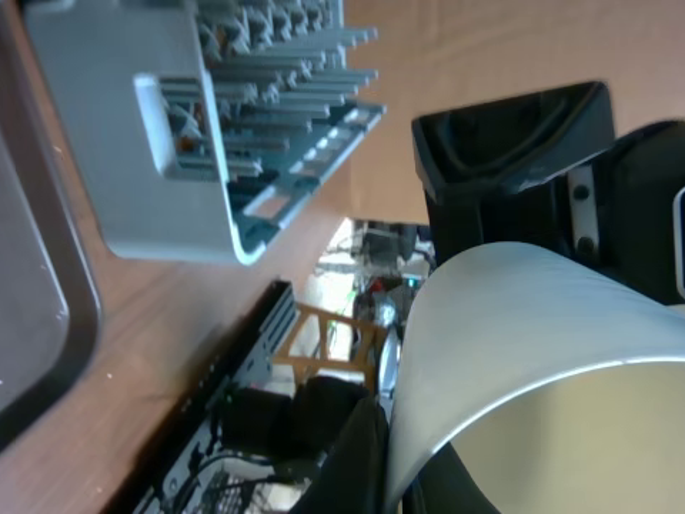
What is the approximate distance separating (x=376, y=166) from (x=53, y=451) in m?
0.689

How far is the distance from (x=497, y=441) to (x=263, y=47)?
464 millimetres

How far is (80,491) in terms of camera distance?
13.61 inches

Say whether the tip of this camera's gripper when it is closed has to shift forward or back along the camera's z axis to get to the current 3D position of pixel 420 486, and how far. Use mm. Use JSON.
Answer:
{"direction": "back", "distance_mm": 34}

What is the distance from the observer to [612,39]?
703mm

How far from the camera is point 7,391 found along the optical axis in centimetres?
28.3

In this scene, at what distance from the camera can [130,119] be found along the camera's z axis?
285 millimetres

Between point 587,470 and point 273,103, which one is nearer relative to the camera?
point 587,470

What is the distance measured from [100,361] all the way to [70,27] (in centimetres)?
21.9

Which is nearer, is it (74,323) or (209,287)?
(74,323)

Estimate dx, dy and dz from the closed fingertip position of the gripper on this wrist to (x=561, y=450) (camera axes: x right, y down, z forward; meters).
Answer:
(0.047, 0.015, 0.017)

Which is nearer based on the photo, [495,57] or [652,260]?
[652,260]

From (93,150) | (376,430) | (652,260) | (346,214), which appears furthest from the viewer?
(346,214)

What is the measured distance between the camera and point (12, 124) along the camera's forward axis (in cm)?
26.7

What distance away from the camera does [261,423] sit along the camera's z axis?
0.446m

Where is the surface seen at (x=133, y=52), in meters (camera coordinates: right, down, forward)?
(-0.113, -0.111, 0.262)

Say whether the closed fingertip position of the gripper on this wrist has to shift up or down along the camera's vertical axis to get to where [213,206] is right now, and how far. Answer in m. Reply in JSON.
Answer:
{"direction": "up", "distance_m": 0.067}

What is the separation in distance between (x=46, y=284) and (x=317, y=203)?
48.4cm

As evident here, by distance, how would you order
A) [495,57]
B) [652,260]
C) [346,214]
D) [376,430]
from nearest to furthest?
[376,430]
[652,260]
[495,57]
[346,214]

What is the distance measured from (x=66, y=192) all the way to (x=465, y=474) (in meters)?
0.313

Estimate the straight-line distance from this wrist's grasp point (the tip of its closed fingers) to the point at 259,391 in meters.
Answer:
0.402

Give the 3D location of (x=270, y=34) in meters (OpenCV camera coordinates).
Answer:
(-0.075, -0.235, 0.498)

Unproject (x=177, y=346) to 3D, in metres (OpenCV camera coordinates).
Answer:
(-0.149, 0.082, 0.438)

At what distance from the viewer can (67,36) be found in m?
0.266

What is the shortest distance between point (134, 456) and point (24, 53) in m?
0.304

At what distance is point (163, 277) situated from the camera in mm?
407

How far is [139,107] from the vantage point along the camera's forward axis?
0.919ft
